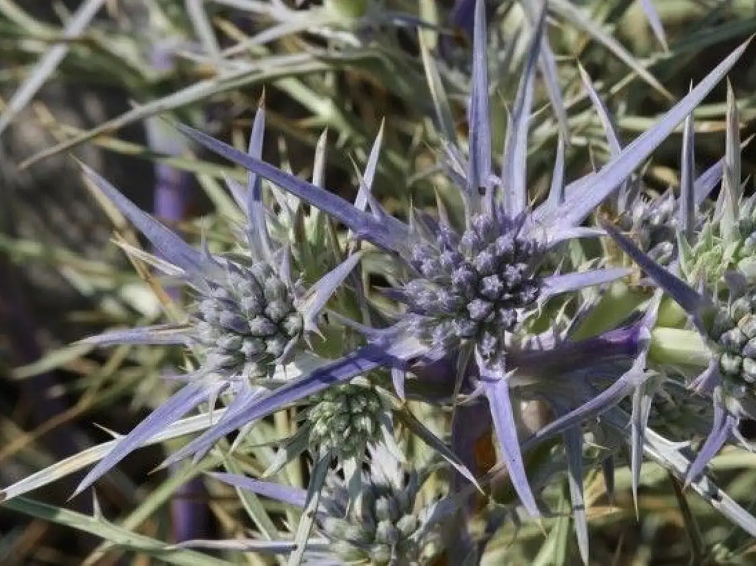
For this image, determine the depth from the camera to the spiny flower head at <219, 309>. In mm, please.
The spiny flower head at <219, 309> has a depth from the camera of 144 mm.
